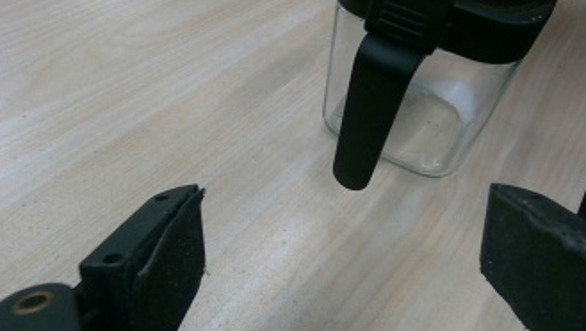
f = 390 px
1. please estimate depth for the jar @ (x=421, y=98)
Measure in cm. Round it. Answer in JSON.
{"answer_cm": 15}
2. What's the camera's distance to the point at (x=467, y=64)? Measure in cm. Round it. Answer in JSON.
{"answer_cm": 13}
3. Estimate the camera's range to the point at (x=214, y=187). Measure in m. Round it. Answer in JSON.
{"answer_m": 0.17}
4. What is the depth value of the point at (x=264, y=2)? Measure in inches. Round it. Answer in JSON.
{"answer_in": 11}
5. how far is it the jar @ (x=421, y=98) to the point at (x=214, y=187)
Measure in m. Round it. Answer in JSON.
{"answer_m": 0.10}
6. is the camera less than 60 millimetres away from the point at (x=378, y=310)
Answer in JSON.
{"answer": false}
